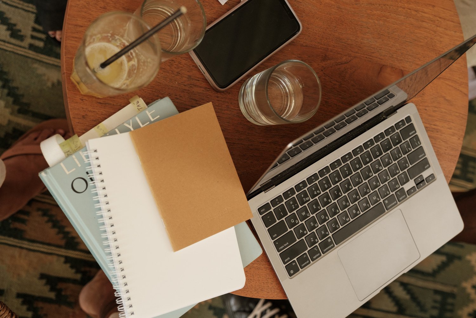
Longest side of the laptop keyboard seen at <346, 196> — how long?

In the real world, the longest dimension of the laptop keyboard seen at <346, 196> is about 26.9 centimeters.

How wide is the glass of water seen at <280, 94>, so I know how far to open the claw?

A grasp on the glass of water seen at <280, 94> requires a jaw opening of about 8.0 centimeters.

Measure the straight-line distance from the glass of water seen at <280, 94> to the spacebar seen at <359, 223>.

A string stretched from the glass of water seen at <280, 94> to the spacebar seen at <359, 223> would measure 23.9 centimeters.

Bigger object, the laptop trackpad seen at <378, 254> or the spacebar seen at <359, 223>? answer pls

Between the laptop trackpad seen at <378, 254> and the spacebar seen at <359, 223>, the one that would be longer end to end is the laptop trackpad.

Find the depth of the laptop keyboard seen at <346, 196>.

As far as I can tell, the laptop keyboard seen at <346, 196> is 65.2 centimeters from the camera.

